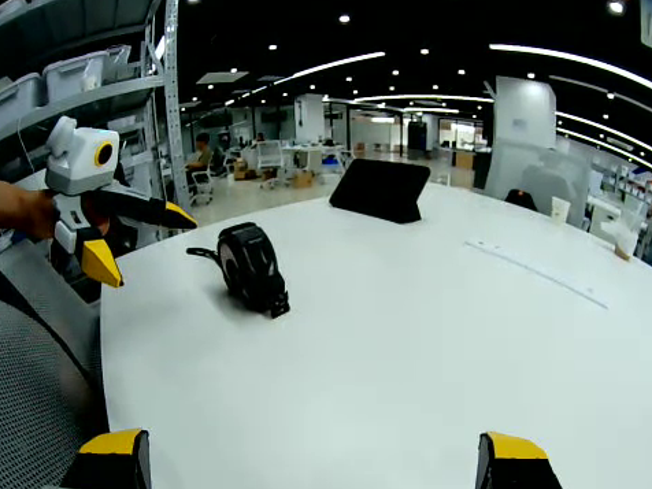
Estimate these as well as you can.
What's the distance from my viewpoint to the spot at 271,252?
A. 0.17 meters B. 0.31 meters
B
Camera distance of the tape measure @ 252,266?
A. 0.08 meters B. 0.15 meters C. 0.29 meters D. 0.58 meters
C
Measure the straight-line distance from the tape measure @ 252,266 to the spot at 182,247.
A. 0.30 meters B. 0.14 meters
A
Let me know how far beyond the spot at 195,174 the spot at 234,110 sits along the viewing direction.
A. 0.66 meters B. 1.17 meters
B
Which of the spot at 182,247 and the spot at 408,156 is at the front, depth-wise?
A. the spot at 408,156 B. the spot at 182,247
B
